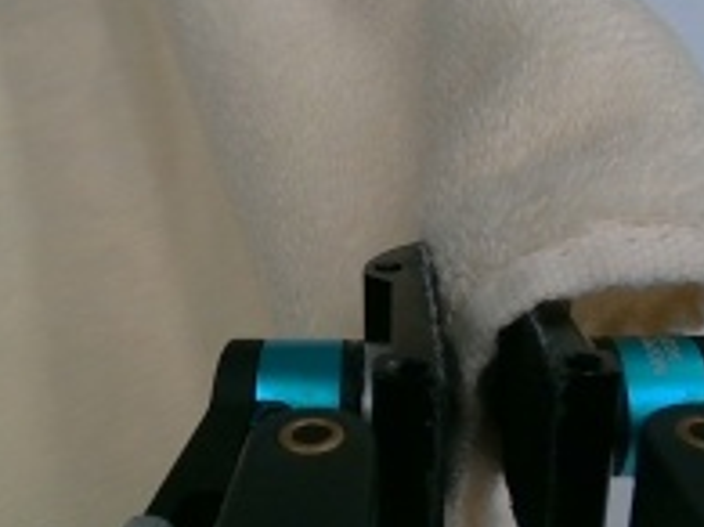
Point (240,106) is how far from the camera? 18.6 centimeters
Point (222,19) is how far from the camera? 19.5 centimeters
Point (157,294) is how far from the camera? 24.9 centimeters
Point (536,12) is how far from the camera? 13.4 centimeters
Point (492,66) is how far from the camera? 13.6 centimeters
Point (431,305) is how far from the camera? 9.5 centimeters
